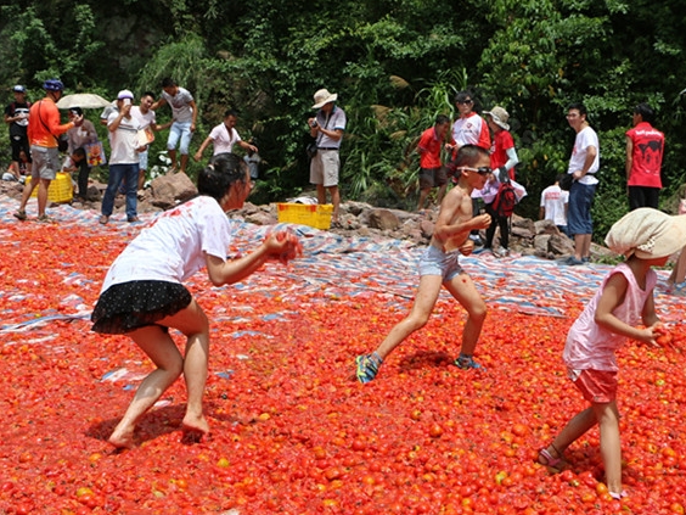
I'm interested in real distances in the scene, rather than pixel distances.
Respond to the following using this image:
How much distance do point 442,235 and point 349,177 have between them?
46.9 ft

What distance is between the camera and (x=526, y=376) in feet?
19.2

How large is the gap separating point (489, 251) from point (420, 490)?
283 inches

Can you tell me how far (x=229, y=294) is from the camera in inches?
331

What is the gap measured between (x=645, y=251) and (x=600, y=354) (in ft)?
1.81

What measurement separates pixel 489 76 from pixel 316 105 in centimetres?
679

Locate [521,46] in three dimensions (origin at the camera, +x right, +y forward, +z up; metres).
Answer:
(3.76, 17.54, 4.43)

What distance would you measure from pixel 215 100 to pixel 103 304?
67.0ft

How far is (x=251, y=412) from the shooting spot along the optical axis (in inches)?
204

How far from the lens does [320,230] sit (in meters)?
12.0

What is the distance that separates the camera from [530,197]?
17.9 m

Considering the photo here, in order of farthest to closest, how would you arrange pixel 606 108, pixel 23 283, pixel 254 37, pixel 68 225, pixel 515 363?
1. pixel 254 37
2. pixel 606 108
3. pixel 68 225
4. pixel 23 283
5. pixel 515 363

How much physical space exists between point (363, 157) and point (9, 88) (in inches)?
479

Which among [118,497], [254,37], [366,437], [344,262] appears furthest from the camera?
[254,37]

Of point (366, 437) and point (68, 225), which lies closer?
point (366, 437)

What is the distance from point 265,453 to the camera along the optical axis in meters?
4.62

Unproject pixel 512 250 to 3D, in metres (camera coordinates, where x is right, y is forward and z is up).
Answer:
(2.51, 12.37, 0.11)

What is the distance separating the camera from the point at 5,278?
8874mm

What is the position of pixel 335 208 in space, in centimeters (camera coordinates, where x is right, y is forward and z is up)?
(-12, 1307, 76)

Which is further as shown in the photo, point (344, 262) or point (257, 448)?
point (344, 262)

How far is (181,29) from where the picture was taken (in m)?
25.6

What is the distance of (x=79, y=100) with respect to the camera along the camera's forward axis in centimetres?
1774
